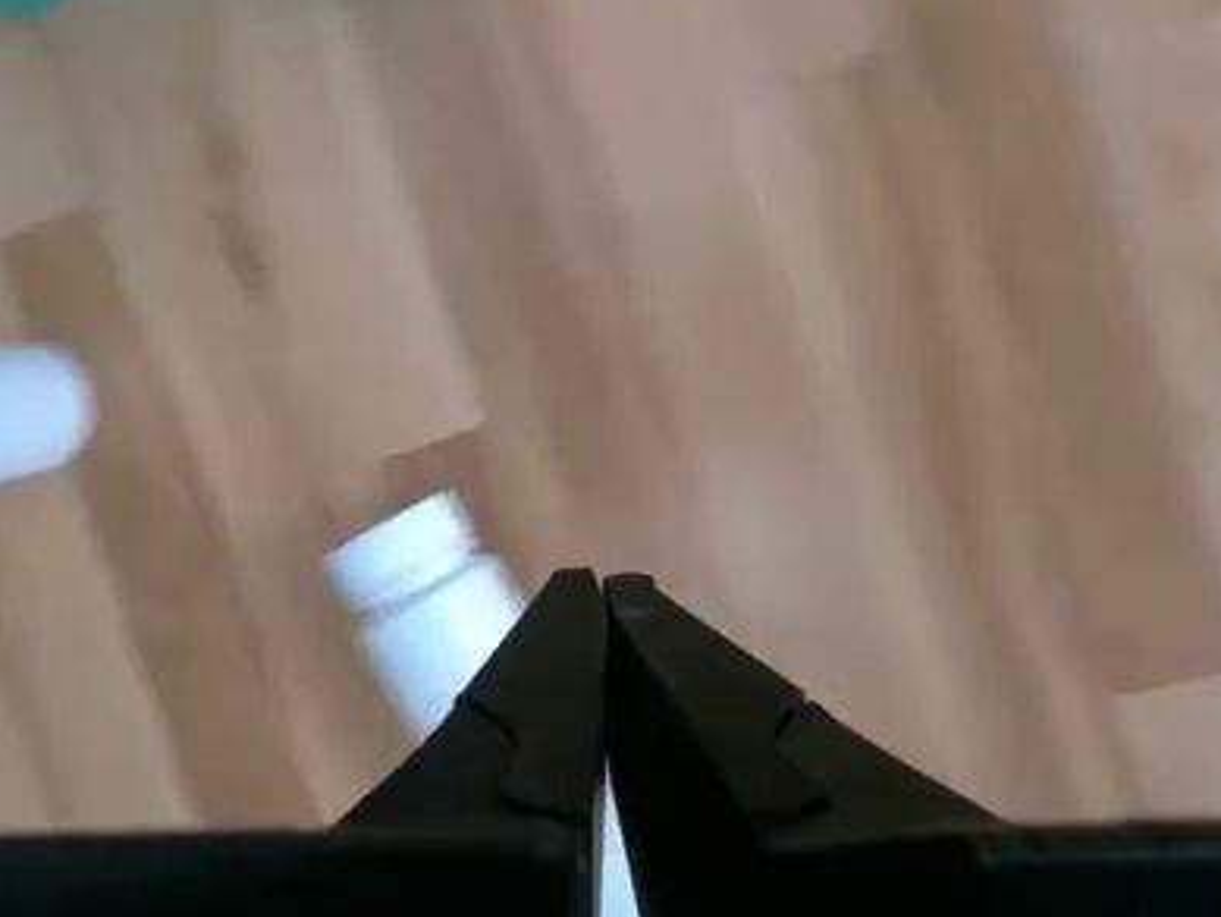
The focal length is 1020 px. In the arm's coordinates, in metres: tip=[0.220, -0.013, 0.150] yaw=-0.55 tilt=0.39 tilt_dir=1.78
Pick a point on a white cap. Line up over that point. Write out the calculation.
White cap: at (412, 548)
Spot straight below the gripper: (732, 459)
Error right in the image ≈ -0.075 m
Error up in the image ≈ -0.020 m
Image right, in the arm's axes = (cos(yaw), sin(yaw)) = (cos(-0.55), sin(-0.55)) = (0.853, -0.523)
Image up, in the arm's axes = (-sin(yaw), cos(yaw)) = (0.523, 0.853)
Move = error right * image right + error up * image up = -0.075 * (0.853, -0.523) + (-0.020) * (0.523, 0.853) = (-0.074, 0.022) m
New position = tip + move = (0.220, -0.013) + (-0.074, 0.022) = (0.146, 0.009) m
Distance to move = sqrt((-0.074)^2 + 0.022^2) = 0.077 m
Lined up before moving (within 0.02 m)? 0.077 >= 0.02, so no
